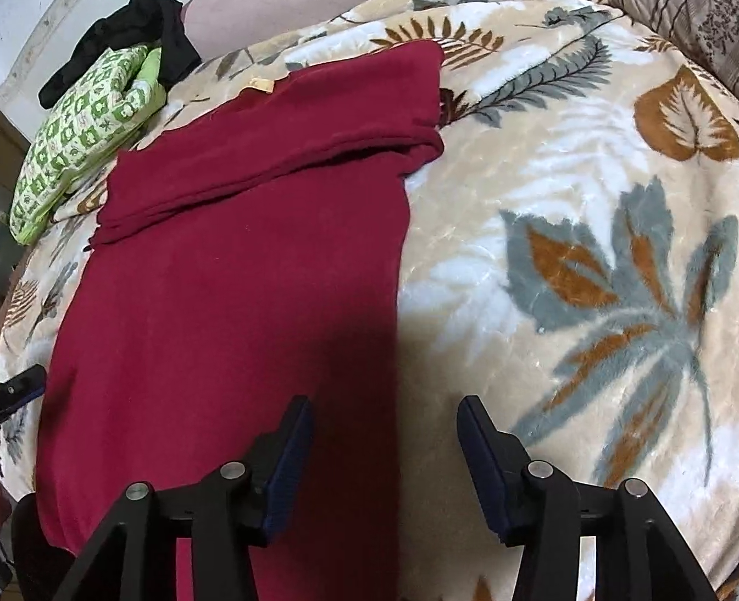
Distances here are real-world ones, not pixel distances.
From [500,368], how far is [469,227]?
0.240 feet

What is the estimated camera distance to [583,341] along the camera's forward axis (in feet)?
0.393

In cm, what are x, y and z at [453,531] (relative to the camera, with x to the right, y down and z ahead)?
(3.1, 8.6, 10.3)

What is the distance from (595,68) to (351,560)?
1.287ft

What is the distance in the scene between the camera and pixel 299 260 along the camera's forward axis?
0.176 metres

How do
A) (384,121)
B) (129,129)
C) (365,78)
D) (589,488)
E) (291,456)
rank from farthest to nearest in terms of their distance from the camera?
(129,129)
(365,78)
(384,121)
(291,456)
(589,488)

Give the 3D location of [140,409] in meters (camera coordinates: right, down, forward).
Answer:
(-0.142, 0.065, 0.167)

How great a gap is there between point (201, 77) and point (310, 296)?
21.69 inches

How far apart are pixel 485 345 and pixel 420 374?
0.030 metres

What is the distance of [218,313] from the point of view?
7.03 inches

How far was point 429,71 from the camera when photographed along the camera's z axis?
0.691 ft

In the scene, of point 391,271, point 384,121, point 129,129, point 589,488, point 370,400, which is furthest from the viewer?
point 129,129

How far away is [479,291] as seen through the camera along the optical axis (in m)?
0.146

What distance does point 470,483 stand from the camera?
110mm

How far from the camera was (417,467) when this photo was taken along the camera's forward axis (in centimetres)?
11.9

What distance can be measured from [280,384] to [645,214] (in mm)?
205

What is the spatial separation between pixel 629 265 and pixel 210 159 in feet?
1.029

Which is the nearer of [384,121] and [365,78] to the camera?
[384,121]

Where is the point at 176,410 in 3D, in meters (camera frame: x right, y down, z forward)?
(-0.106, 0.058, 0.157)

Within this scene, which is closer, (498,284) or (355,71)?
(498,284)

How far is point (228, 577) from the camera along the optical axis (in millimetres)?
42

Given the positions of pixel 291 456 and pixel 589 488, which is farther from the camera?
pixel 291 456

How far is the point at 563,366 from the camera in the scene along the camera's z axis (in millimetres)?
118
